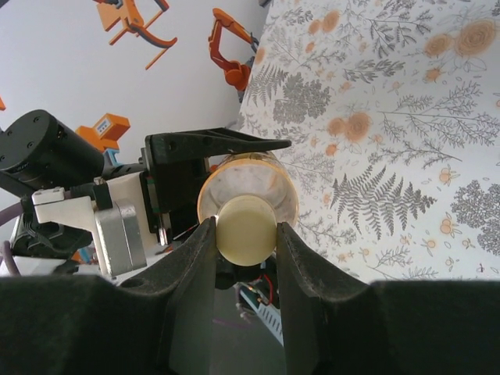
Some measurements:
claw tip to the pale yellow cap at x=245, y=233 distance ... 0.7 cm
